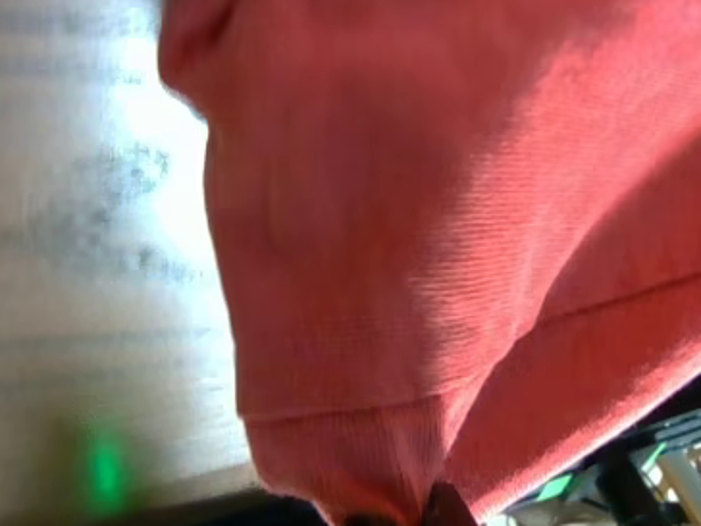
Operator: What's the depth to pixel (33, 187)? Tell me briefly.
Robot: Looking through the camera, pixel (33, 187) is about 5 in away.
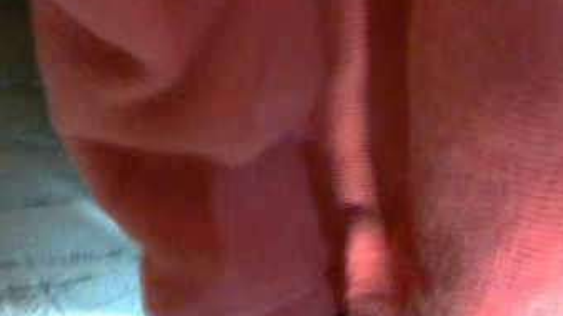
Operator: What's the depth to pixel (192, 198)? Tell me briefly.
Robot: Looking through the camera, pixel (192, 198) is about 3 in away.
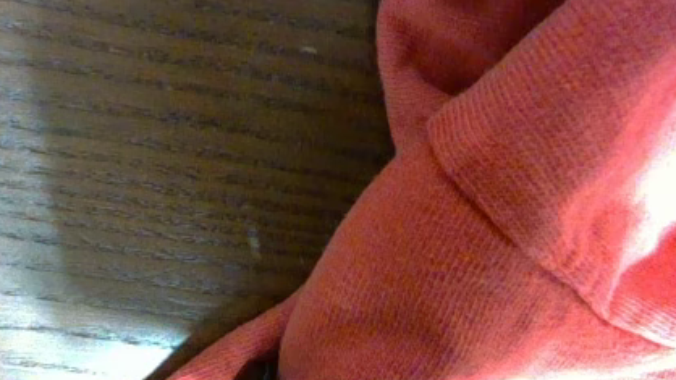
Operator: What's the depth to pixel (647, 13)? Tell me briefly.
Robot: Looking through the camera, pixel (647, 13) is about 3 in away.
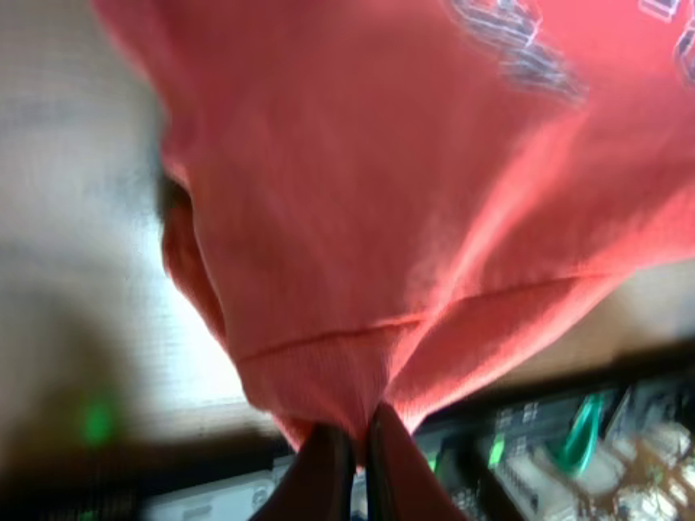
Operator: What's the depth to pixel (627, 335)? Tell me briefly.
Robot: Looking through the camera, pixel (627, 335) is about 16 in away.
